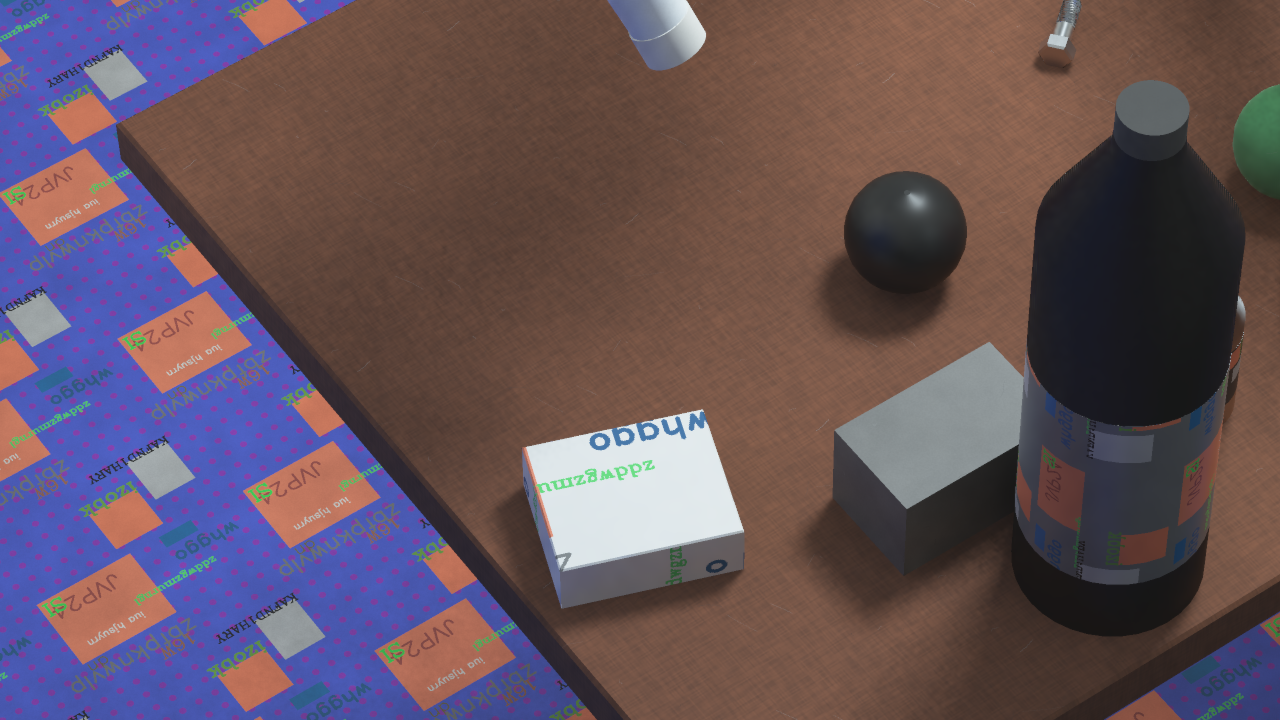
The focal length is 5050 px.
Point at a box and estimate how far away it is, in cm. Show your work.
Pixel: (633, 508)
Endpoints: (537, 529), (728, 487)
Size in the image = sqrt((728 - 537)^2 + (529 - 487)^2) = 196 px
Real size ≈ 8.9 cm
Distance from the camera = focal length * real size / size in the image = 5050 * 8.9 / 196 = 229.3 cm
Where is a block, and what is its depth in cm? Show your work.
Pixel: (933, 459)
Endpoints: (848, 514), (1020, 416)
Size in the image = sqrt((1020 - 848)^2 + (514 - 416)^2) = 198 px
Real size ≈ 9.2 cm
Distance from the camera = focal length * real size / size in the image = 5050 * 9.2 / 198 = 234.6 cm
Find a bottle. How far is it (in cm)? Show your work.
Pixel: (1126, 374)
Endpoints: (1026, 345), (1228, 370)
Size in the image = sqrt((1228 - 1026)^2 + (370 - 345)^2) = 204 px
Real size ≈ 8.6 cm
Distance from the camera = focal length * real size / size in the image = 5050 * 8.6 / 204 = 212.9 cm
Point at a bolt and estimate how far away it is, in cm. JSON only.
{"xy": [1061, 36], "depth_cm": 247.9}
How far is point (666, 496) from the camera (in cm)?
229.0
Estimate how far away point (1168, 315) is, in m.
2.095
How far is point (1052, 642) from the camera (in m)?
2.273
